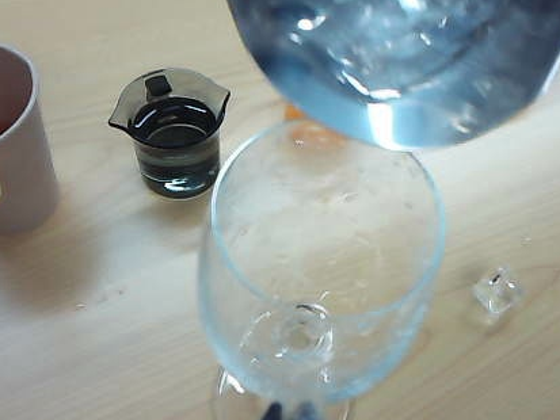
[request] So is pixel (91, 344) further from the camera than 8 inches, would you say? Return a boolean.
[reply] true
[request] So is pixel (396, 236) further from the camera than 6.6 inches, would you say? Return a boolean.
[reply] true
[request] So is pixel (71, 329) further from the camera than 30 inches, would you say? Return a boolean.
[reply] false
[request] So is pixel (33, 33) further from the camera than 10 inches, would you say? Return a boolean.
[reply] true
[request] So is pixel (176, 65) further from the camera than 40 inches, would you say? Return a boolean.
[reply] false
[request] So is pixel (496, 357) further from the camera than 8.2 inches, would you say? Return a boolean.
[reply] true
